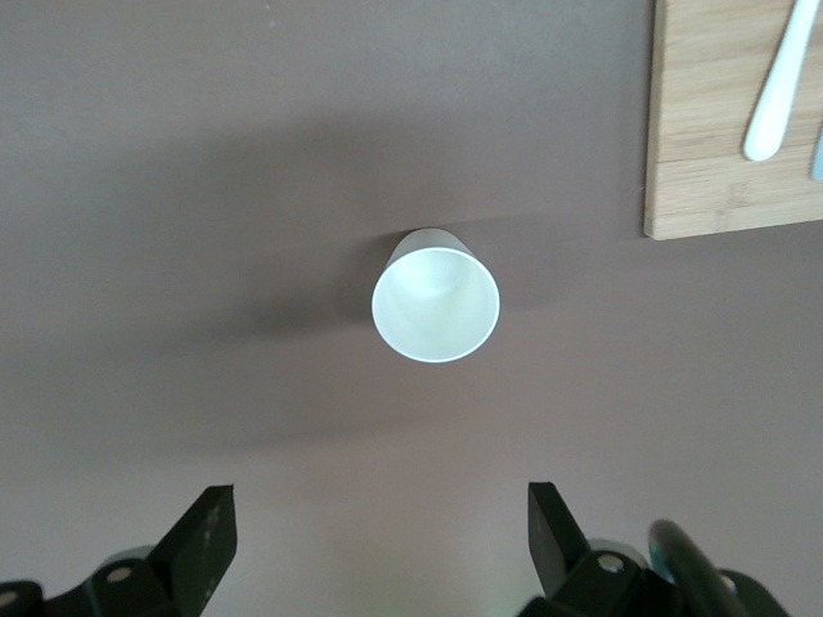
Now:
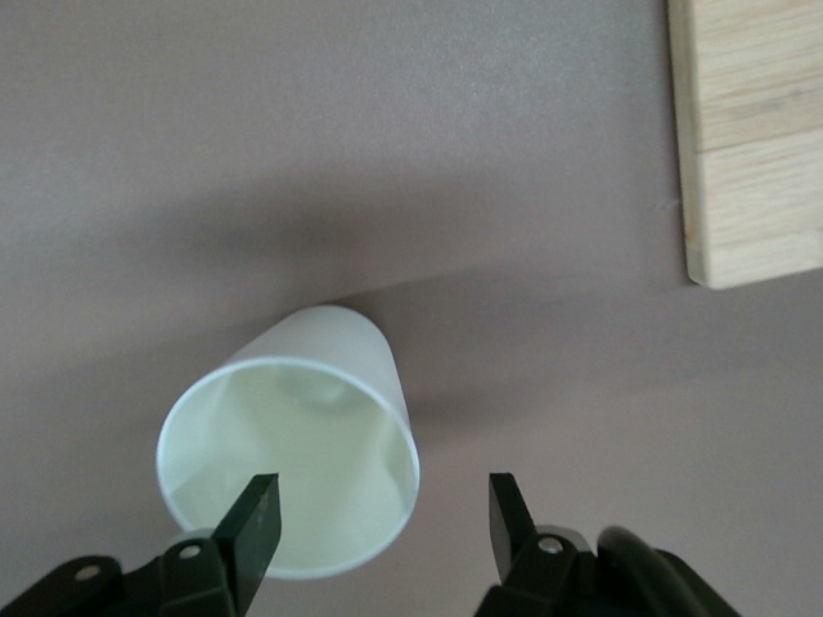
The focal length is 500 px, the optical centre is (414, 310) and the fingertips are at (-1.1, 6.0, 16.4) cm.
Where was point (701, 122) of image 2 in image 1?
[659, 146]
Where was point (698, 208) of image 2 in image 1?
[653, 193]
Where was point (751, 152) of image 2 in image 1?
[684, 165]
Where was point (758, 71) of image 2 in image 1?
[692, 122]
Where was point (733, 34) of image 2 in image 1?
[682, 101]
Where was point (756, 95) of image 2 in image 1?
[690, 135]
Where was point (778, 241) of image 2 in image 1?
[693, 216]
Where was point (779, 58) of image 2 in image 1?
[704, 116]
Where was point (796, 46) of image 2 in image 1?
[713, 111]
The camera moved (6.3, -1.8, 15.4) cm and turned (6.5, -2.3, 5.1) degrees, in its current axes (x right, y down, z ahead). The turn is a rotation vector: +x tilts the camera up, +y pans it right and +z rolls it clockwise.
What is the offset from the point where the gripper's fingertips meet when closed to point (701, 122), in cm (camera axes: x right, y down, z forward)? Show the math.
Match in image 1: (659, 146)
Lens distortion: small
Corrected for the turn = (659, 146) rotated by (-6.5, 2.3, -5.1) degrees = (663, 183)
Disparity in y = 183 − 122 = 61 px
Pixels from centre = 183 − 310 = -127 px
Depth = (focal length × move down − pixels from centre × move ahead) ÷ disparity = (500 × (-1.8) − (-127) × 15.4) ÷ 61 = (-900 − (-1955.8)) ÷ 61 = 1055.8 ÷ 61 = 17.3 cm
Right of the camera = (x − centre x) × depth ÷ focal length = (701 − 414) × 17.3 ÷ 500 = 9.9 cm
Down from the camera = (y − centre y) × depth ÷ focal length = (122 − 310) × 17.3 ÷ 500 = -6.5 cm
Offset = (right, down, depth) − fingertips = (9.9, -6.5, 17.3) − (-1.1, 6.0, 16.4) = (11.0, -12.5, 0.9) cm
Between the fingers? no
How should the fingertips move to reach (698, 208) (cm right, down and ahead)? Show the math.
Match in image 1: (653, 193)
Lens distortion: small, but the point shifts too little to triangulate reliably
Depth by eye ≈ 18.9 cm
Right of the camera ≈ 10.9 cm
Down from the camera ≈ -3.9 cm
Offset = (right, down, depth) − fingertips = (10.9, -3.9, 18.9) − (-1.1, 6.0, 16.4) = (12.0, -9.9, 2.5) cm
Between the fingers? no
